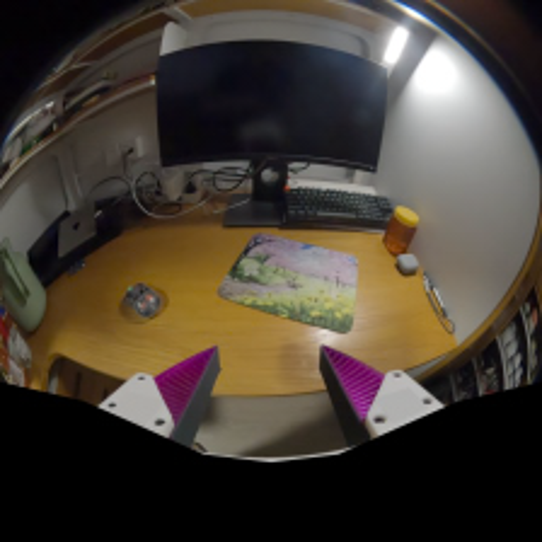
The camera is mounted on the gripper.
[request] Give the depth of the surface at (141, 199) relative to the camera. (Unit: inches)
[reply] roughly 25.6 in
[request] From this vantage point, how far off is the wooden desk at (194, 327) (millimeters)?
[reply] roughly 348 mm
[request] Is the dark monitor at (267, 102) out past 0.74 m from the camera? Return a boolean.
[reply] false
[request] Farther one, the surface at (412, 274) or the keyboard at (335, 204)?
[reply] the keyboard at (335, 204)
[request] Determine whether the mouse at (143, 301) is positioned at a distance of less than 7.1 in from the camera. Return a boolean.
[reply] false
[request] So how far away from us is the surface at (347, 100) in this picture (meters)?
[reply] roughly 0.343 m
